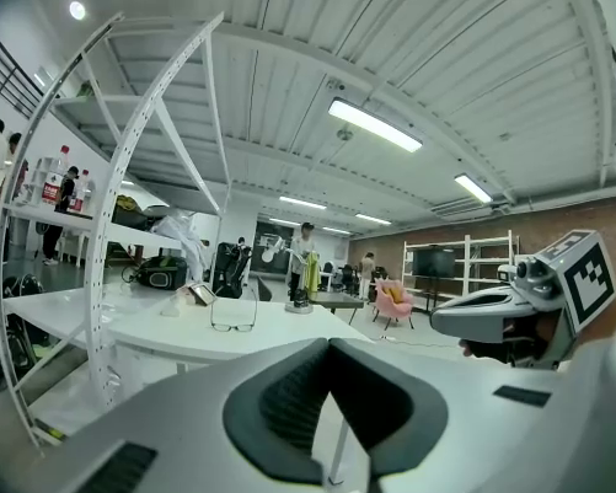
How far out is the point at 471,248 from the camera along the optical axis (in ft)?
11.33

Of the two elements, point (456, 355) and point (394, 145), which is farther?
point (394, 145)

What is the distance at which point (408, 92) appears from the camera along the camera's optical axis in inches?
58.28

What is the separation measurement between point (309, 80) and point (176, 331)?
7.816 feet

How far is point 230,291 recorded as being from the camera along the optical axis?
2644 mm

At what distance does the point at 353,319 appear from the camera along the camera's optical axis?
11.110 ft

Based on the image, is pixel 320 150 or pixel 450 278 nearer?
pixel 320 150

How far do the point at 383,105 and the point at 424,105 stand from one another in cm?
49.6

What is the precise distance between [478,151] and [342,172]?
237.9 centimetres

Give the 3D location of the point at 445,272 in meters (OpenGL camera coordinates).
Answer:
(3.280, -0.640, -3.735)

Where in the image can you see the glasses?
(225, 326)

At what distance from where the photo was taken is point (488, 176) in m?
2.11

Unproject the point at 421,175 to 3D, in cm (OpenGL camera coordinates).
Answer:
(211.7, 135.6, -298.5)

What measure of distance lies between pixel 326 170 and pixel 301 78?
1779 mm

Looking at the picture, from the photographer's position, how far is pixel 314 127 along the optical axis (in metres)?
2.38

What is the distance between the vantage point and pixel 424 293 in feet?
13.29

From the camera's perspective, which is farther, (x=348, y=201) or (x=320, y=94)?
(x=348, y=201)

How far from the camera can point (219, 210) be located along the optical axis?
6.365 feet
